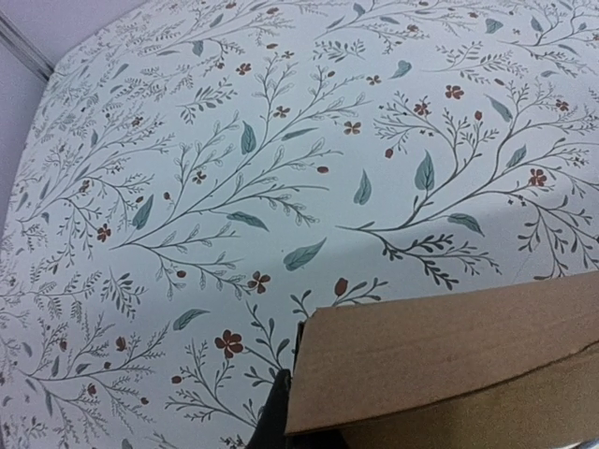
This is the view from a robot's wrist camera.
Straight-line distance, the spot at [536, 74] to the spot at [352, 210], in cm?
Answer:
About 22.2 cm.
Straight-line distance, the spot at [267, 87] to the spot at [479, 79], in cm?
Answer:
About 18.9 cm.
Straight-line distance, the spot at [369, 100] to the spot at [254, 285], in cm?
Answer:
About 16.8 cm.
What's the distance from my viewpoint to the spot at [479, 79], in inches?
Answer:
About 8.8 in.
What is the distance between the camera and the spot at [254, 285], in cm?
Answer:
About 20.8 cm.
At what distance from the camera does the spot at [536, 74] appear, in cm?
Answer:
About 21.3 cm.
